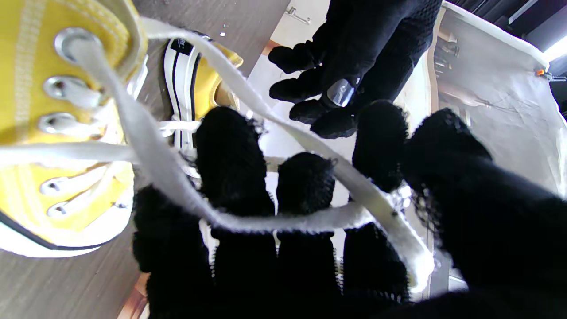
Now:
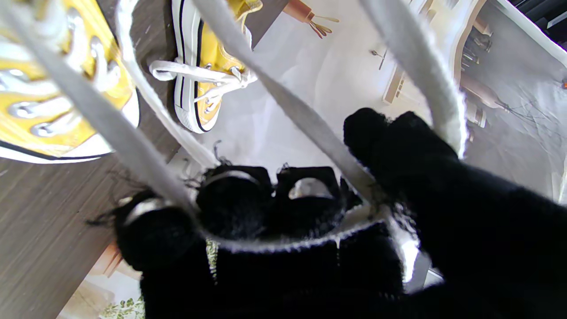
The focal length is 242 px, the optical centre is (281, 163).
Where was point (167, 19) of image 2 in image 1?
[162, 85]
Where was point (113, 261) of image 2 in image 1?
out of view
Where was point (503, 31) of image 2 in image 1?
[467, 36]
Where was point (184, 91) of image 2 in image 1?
[183, 143]
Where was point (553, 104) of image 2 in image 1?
[531, 92]
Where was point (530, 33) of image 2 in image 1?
[491, 33]
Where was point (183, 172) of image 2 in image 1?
hidden
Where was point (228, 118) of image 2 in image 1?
hidden
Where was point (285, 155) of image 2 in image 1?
hidden
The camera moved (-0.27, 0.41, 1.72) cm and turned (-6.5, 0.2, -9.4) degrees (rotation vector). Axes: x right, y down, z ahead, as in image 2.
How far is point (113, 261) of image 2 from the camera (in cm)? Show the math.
Same point in image 1: out of view, so can't triangulate
Estimated depth ~ 39.0 cm
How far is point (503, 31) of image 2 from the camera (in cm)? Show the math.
Same point in image 1: (467, 36)
Lens distortion: small
With the camera's turn undone = (467, 36) rotated by (6.5, -0.2, 9.4) degrees = (499, 34)
Disparity in x = 499 - 503 = -4 px, too small to triangulate
Estimated depth ~ 83.5 cm
